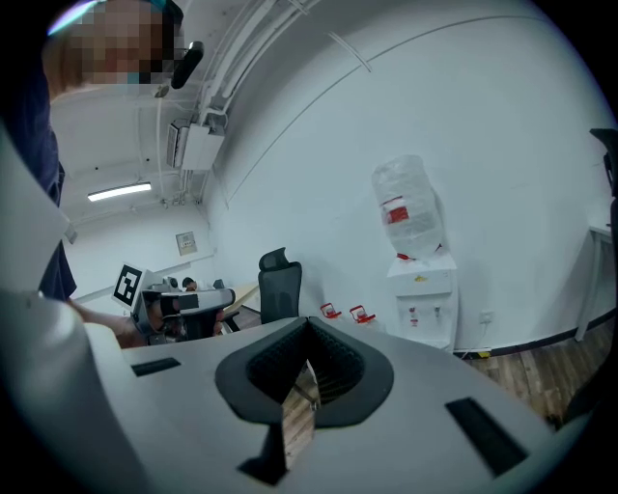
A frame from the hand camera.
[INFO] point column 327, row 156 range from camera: 37 in
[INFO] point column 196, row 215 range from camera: 120 in
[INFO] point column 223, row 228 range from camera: 98 in
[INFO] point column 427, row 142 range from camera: 21 in
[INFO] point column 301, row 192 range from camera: 46 in
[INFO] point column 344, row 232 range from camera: 39 in
